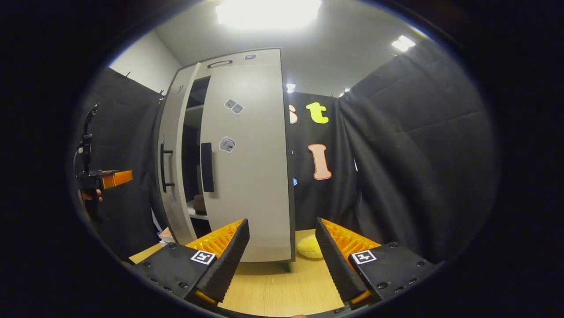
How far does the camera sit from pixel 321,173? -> 45.2 in
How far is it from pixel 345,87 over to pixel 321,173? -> 44.4 in
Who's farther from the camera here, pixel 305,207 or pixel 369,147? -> Pixel 305,207
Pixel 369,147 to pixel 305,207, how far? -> 29.6 in
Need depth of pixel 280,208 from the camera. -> 15.9 in
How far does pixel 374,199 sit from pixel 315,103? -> 45.0 in
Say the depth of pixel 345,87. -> 49.7 in
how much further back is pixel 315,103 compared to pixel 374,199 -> 17.0 in
